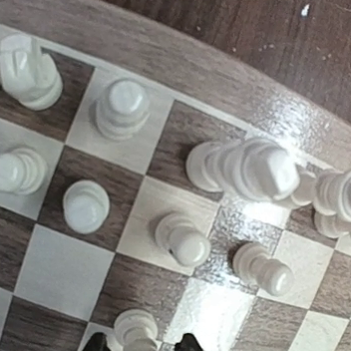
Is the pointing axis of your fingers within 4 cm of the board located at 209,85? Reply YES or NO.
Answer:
NO
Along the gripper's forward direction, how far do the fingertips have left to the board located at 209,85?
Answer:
2.4 in.
